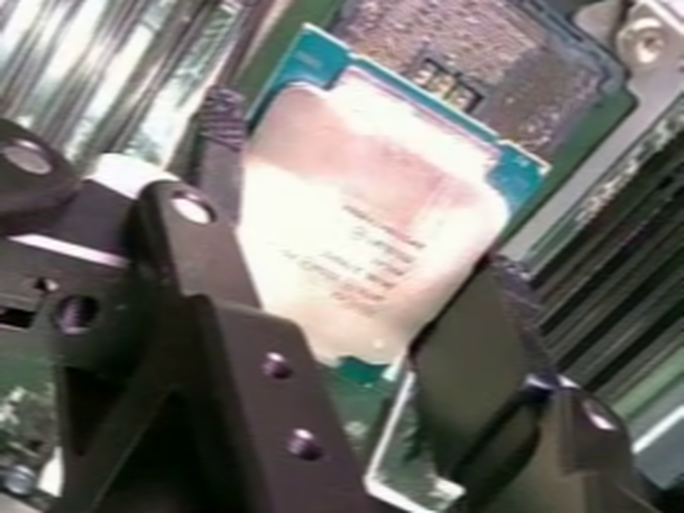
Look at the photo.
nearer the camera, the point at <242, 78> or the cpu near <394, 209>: the cpu near <394, 209>
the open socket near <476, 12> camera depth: 6.6 inches
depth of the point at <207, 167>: 5.0 inches
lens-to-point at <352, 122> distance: 5.4 inches
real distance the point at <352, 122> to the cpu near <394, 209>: 0.6 inches
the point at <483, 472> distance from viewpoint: 5.0 inches
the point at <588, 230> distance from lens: 7.6 inches
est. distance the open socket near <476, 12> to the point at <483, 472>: 3.3 inches
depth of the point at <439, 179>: 5.6 inches
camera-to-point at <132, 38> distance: 6.5 inches
